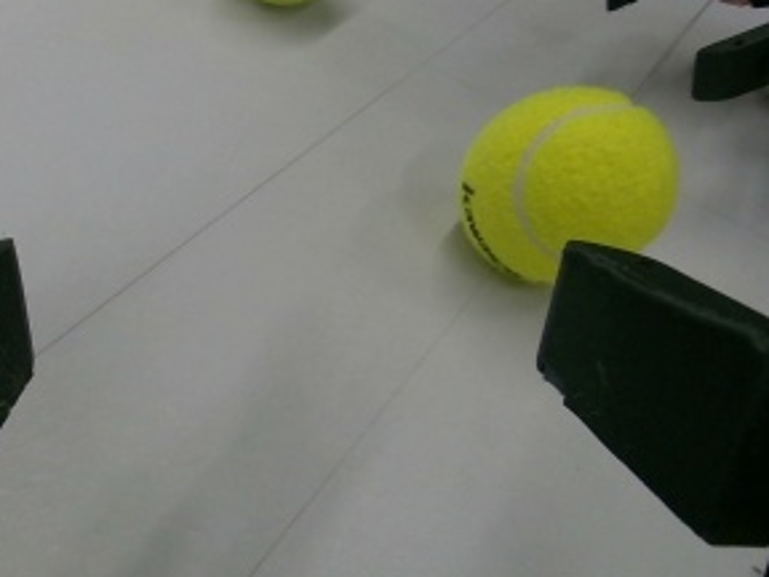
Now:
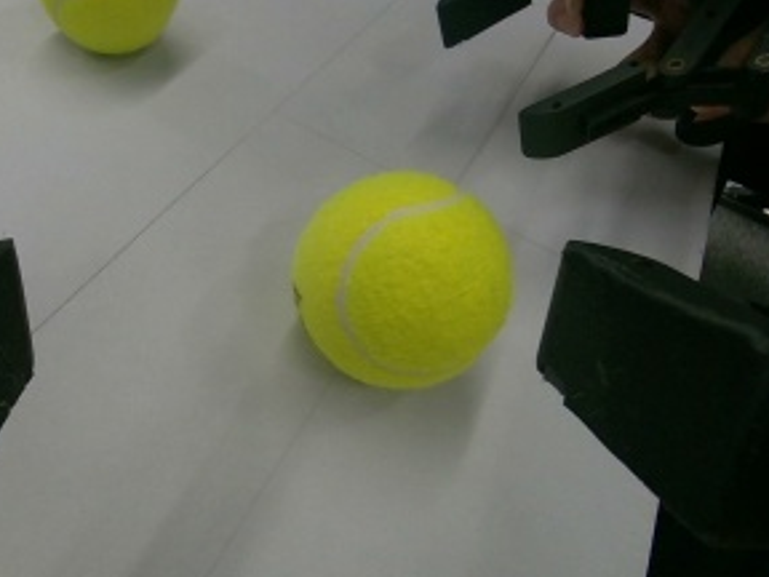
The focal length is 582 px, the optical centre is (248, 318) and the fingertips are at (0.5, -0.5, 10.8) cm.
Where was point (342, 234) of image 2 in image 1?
[523, 130]
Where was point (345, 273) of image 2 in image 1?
[525, 162]
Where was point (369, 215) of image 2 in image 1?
[550, 113]
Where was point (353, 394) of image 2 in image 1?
[504, 294]
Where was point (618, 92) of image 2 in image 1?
out of view
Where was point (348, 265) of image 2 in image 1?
[528, 155]
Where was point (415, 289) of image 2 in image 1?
[592, 175]
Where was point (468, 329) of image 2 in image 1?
[637, 219]
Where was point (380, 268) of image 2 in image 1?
[560, 156]
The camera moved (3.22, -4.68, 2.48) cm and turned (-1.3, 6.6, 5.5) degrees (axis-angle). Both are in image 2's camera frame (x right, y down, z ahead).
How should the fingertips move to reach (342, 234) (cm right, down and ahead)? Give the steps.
In image 1: (523, 130)
Lens distortion: small
Corrected for the turn = (523, 130) rotated by (1.3, -6.6, -5.5) degrees = (428, 102)
Disparity in y = 102 - 234 = -132 px
Pixels from centre = 102 - 318 = -216 px
Depth = (focal length · move down - pixels from centre · move ahead) / disparity = (582 · (-4.68) - (-216) · 2.48) / (-132) = (-2723.76 - (-535.68)) / (-132) = -2188.08 / (-132) = 16.6 cm
Right of the camera = (x - centre x) · depth / focal length = (342 - 248) · 16.6 / 582 = 2.7 cm
Down from the camera = (y - centre y) · depth / focal length = (234 - 318) · 16.6 / 582 = -2.4 cm
From the fingertips = (right, down, depth) - fingertips = (2.7, -2.4, 16.6) - (0.5, -0.5, 10.8) = (2.2, -1.9, 5.8) cm
Between the fingers? no
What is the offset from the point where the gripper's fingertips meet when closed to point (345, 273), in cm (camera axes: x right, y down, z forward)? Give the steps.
In image 1: (525, 162)
Lens distortion: small
Corrected for the turn = (525, 162) rotated by (1.3, -6.6, -5.5) degrees = (432, 133)
Disparity in y = 133 - 273 = -140 px
Pixels from centre = 133 - 318 = -185 px
Depth = (focal length · move down - pixels from centre · move ahead) / disparity = (582 · (-4.68) - (-185) · 2.48) / (-140) = (-2723.76 - (-458.8)) / (-140) = -2264.96 / (-140) = 16.2 cm
Right of the camera = (x - centre x) · depth / focal length = (345 - 248) · 16.2 / 582 = 2.7 cm
Down from the camera = (y - centre y) · depth / focal length = (273 - 318) · 16.2 / 582 = -1.3 cm
From the fingertips = (right, down, depth) - fingertips = (2.7, -1.3, 16.2) - (0.5, -0.5, 10.8) = (2.2, -0.8, 5.4) cm
Between the fingers? no
